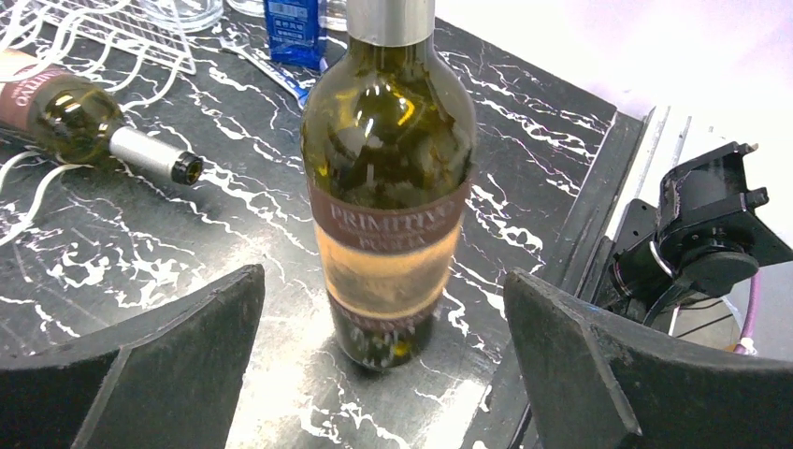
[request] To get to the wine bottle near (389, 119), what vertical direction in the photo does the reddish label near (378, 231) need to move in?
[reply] up
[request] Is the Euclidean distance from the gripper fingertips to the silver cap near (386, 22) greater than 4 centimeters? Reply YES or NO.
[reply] YES.
